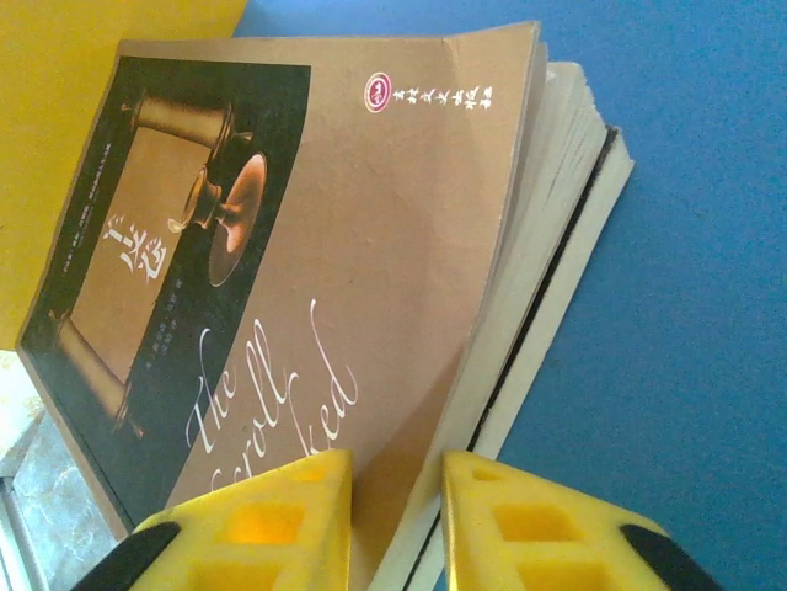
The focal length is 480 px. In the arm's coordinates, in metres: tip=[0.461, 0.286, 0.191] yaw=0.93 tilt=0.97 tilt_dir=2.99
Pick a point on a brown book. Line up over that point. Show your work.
Brown book: pixel (321, 237)
Going straight down, the gripper lands at: (400, 472)
Offset right in the picture ≈ -0.011 m
Offset up in the picture ≈ 0.049 m
Picture right, in the arm's axes = (cos(yaw), sin(yaw)) = (cos(0.93), sin(0.93)) = (0.598, 0.802)
Picture up, in the arm's axes = (-sin(yaw), cos(yaw)) = (-0.802, 0.598)
Move = offset right * picture right + offset up * picture up = -0.011 * (0.598, 0.802) + 0.049 * (-0.802, 0.598) = (-0.046, 0.020) m
Goal = tip + move = (0.461, 0.286) + (-0.046, 0.020) = (0.415, 0.306) m
Length of the move = sqrt((-0.046)^2 + 0.020^2) = 0.050 m
Lined up before the move (within 0.02 m)? 0.050 >= 0.02, so no
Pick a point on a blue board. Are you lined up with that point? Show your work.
Blue board: pixel (654, 411)
Going straight down, the gripper lands at: (400, 472)
Offset right in the picture ≈ 0.043 m
Offset up in the picture ≈ 0.011 m
Picture right, in the arm's axes = (cos(yaw), sin(yaw)) = (cos(0.93), sin(0.93)) = (0.598, 0.802)
Picture up, in the arm's axes = (-sin(yaw), cos(yaw)) = (-0.802, 0.598)
Move = offset right * picture right + offset up * picture up = 0.043 * (0.598, 0.802) + 0.011 * (-0.802, 0.598) = (0.017, 0.041) m
Goal = tip + move = (0.461, 0.286) + (0.017, 0.041) = (0.478, 0.327) m
Length of the move = sqrt(0.017^2 + 0.041^2) = 0.044 m
Lined up (within 0.02 m)? 0.044 >= 0.02, so no
